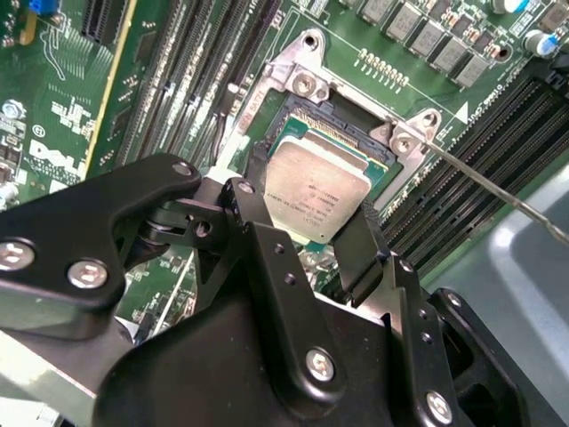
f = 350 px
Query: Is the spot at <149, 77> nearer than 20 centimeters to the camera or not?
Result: Yes
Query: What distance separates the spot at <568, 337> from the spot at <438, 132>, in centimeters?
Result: 8.8 centimeters
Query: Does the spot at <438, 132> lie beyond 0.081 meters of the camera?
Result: Yes
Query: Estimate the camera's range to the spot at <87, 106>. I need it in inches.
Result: 5.6 inches
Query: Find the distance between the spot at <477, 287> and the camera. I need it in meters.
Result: 0.163 meters
